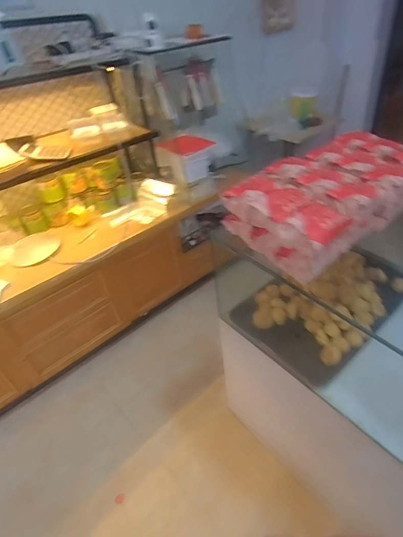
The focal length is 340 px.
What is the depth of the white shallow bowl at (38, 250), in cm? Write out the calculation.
Edges: (9, 259), (61, 239)
Physical span ≈ 25.4 cm
Span in pixels = √((61 - 9)² + (259 - 239)²) = 56 px
Distance = focal length · physical span / span in pixels = 340 · 25.4 / 56 = 154.2 cm
